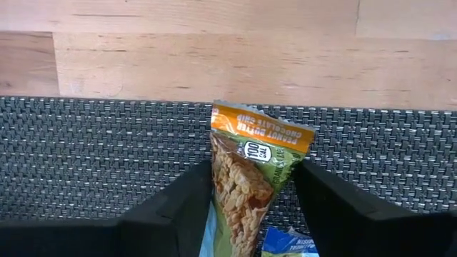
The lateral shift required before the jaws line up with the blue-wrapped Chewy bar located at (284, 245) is 0.7 in right.
